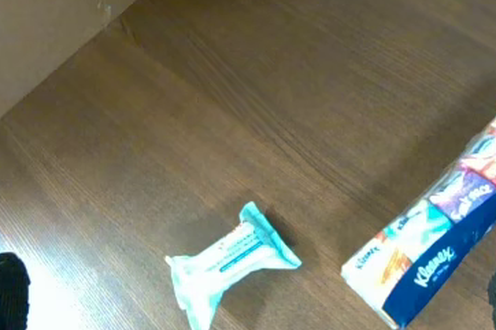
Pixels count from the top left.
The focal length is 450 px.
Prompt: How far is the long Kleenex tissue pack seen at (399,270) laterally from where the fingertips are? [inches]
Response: right: 4.4

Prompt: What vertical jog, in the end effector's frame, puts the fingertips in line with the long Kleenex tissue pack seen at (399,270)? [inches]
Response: down: 9.0

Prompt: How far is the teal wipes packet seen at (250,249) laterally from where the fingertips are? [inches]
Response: left: 1.0

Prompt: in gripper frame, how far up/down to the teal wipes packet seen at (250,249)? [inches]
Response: down: 9.2

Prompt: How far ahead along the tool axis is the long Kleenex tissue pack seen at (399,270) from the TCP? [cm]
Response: 23.1

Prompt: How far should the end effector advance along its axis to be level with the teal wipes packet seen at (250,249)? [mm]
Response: 266

